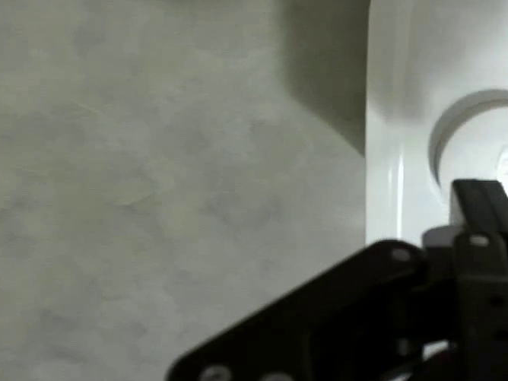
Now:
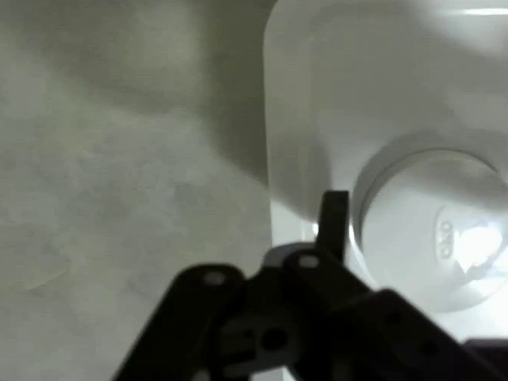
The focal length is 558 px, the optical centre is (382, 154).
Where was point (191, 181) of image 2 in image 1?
[264, 118]
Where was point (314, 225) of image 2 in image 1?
[399, 161]
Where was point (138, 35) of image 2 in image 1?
out of view
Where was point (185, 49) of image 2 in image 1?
[264, 0]
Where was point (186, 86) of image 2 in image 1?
[264, 33]
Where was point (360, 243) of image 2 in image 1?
[436, 178]
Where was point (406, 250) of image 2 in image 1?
hidden
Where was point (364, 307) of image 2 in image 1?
on the gripper
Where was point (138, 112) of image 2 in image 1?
[221, 56]
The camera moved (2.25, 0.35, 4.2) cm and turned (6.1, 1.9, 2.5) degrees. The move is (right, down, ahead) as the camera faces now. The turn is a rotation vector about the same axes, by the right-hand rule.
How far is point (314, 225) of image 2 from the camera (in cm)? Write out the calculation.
Same point in image 1: (399, 161)
Lens distortion: small
Without the rotation = (399, 161) rotated by (-6.1, -1.9, -2.5) degrees = (382, 220)
Disparity in x = 382 - 314 = 68 px
Pixels from centre = 382 - 382 = 0 px
Depth = (focal length * move right - pixels from centre * move ahead) / disparity = (558 * 2.25 - 0 * 4.2) / 68 = (1255.5 - 0) / 68 = 1255.5 / 68 = 18.5 cm
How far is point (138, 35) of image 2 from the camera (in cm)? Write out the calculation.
Same point in image 1: out of view, so can't triangulate
Depth ~ 31.2 cm
